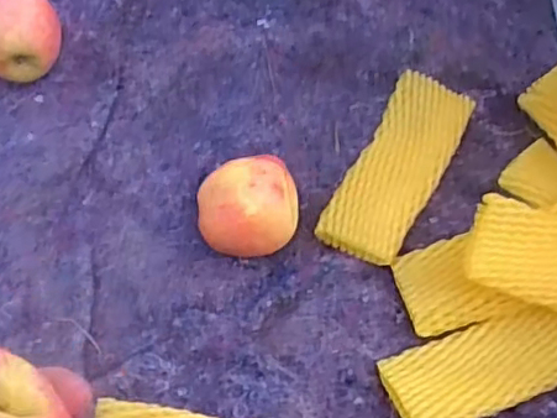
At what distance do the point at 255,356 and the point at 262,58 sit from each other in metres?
0.228

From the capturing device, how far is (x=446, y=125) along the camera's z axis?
21.98 inches

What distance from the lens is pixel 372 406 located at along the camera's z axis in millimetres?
499

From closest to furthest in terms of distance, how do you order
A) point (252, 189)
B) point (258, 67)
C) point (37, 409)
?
point (37, 409), point (252, 189), point (258, 67)

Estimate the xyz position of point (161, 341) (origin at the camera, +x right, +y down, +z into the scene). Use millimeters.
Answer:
(-85, 96, 531)

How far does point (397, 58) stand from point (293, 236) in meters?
0.168

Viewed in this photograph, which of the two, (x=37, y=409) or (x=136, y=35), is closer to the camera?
(x=37, y=409)

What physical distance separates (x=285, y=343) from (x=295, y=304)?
2.8 centimetres

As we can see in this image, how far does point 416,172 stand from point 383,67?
10.1 centimetres

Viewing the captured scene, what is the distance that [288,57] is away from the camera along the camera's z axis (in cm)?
57.8

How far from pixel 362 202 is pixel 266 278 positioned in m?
0.090

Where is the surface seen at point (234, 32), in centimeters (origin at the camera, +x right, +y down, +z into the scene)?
(-3.6, -14.2, 59.6)

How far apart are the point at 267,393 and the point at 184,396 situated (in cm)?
6.0

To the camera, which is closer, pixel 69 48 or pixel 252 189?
pixel 252 189

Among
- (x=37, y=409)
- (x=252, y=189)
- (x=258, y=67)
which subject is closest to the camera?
(x=37, y=409)

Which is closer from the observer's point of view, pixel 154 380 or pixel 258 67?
pixel 154 380

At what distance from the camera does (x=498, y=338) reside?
0.500 metres

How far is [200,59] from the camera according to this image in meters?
0.582

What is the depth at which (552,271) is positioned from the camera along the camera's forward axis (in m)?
0.470

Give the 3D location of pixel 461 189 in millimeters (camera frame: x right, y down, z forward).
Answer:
(138, -14, 565)

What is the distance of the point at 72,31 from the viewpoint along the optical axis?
0.595 metres

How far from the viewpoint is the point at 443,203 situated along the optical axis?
1.833 feet

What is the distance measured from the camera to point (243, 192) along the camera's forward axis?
1.661 feet
